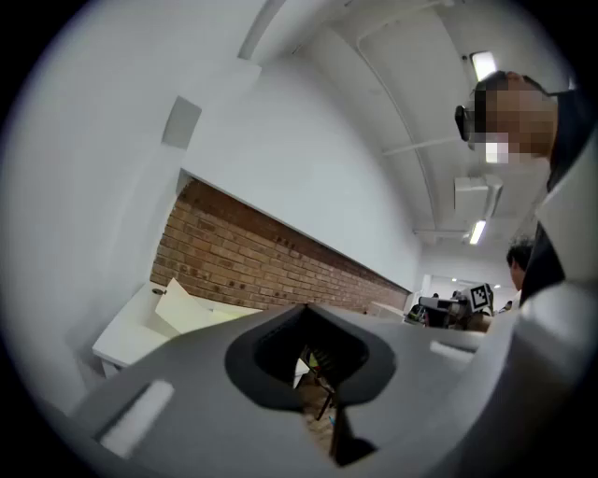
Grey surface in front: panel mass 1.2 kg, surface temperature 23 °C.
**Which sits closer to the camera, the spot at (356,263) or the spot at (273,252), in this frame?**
spot at (273,252)

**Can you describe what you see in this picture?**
A fisheye view of a white-ceilinged room with a partly brick wall, a dark gripper in front of a grey surface, a person wearing something dark on their head at the upper right, and another person and some equipment with a black-and-white marker further back.

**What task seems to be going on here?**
Unclear; no object is visibly being handled

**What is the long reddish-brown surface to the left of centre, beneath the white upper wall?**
A brick wall section

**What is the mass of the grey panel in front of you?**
1.2 kg

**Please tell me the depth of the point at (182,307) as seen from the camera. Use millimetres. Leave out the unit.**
486

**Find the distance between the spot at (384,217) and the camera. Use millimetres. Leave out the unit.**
1798

